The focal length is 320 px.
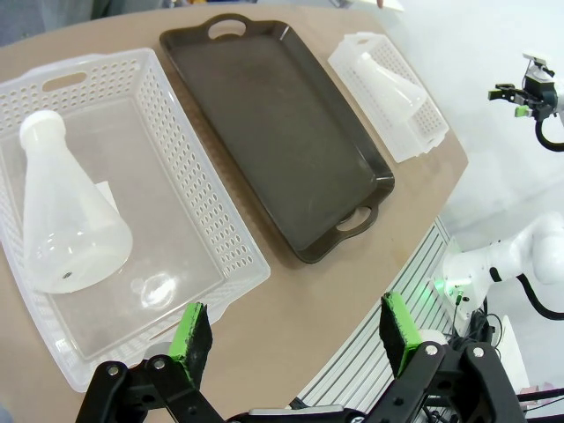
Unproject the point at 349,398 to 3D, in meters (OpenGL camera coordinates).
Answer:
(0.136, -0.366, -0.558)

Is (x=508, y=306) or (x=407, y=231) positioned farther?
(x=508, y=306)

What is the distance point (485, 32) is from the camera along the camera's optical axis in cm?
102.2

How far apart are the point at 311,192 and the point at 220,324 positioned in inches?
9.13

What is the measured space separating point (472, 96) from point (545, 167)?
1.621ft

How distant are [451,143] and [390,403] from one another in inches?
37.93

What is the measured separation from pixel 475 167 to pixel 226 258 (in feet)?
4.885

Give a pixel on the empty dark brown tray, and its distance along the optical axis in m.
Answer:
(291, 132), 0.484 m

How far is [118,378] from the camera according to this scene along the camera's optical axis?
80 millimetres

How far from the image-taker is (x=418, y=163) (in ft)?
2.264

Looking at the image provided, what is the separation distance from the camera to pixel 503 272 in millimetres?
712

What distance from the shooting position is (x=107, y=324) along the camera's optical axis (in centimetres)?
27.2

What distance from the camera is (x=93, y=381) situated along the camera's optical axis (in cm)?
7.7

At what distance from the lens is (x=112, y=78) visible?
0.305 m

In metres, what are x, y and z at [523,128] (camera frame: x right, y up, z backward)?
(1.106, 0.400, -1.118)

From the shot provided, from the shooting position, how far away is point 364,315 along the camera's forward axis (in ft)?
1.508

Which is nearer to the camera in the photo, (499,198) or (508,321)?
(508,321)
